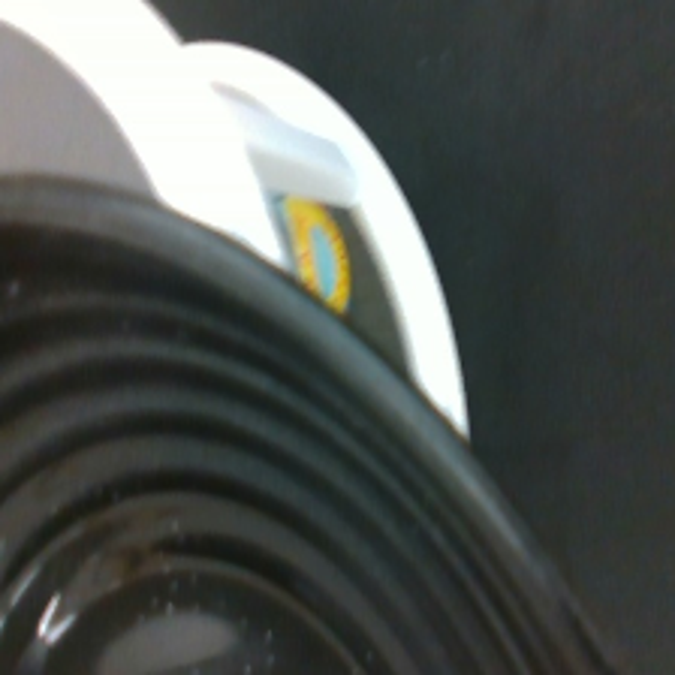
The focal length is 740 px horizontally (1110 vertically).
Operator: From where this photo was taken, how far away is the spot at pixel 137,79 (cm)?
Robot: 21.5
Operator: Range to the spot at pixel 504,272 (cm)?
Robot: 35.8
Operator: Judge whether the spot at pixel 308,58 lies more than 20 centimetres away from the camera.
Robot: Yes.
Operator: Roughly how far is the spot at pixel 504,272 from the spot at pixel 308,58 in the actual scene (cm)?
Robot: 12.6
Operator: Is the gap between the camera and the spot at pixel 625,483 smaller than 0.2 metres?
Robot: No.
